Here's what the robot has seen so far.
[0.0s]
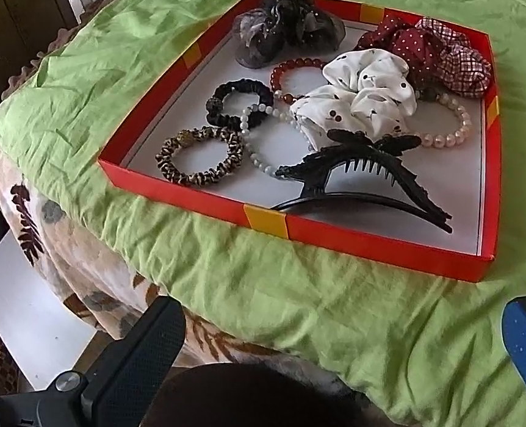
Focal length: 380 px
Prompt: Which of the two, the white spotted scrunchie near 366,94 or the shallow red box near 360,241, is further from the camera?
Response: Of the white spotted scrunchie near 366,94 and the shallow red box near 360,241, the more remote from the camera is the white spotted scrunchie.

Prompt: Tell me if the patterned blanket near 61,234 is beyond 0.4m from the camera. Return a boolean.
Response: false

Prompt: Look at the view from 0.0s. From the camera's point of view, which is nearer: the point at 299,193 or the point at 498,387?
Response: Out of the point at 299,193 and the point at 498,387, closest to the camera is the point at 498,387.

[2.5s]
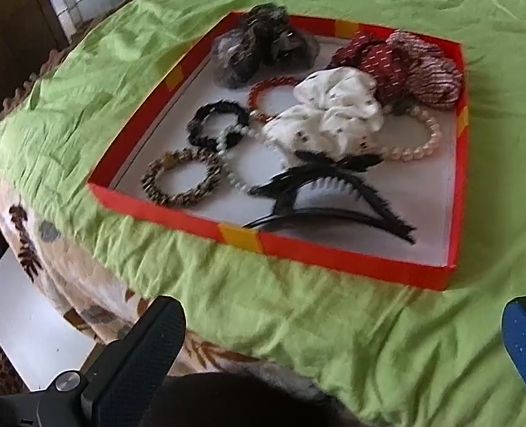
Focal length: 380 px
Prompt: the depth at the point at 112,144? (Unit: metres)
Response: From the lens, the point at 112,144 is about 0.287m away.

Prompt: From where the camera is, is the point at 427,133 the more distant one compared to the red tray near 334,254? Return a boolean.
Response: true

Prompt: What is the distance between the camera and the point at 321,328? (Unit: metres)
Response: Seen from the camera, the point at 321,328 lies at a depth of 0.203m.

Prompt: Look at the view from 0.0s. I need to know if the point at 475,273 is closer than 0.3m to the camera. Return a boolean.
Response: true

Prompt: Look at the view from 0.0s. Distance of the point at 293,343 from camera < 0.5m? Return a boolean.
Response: true

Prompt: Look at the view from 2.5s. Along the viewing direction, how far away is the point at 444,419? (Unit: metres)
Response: Along the camera's viewing axis, the point at 444,419 is 0.174m out.

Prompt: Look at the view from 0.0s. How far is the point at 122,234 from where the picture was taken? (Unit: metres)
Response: The distance from the camera to the point at 122,234 is 0.265m.

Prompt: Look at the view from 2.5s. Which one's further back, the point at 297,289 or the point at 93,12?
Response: Measured from the camera, the farther of the point at 297,289 and the point at 93,12 is the point at 93,12.

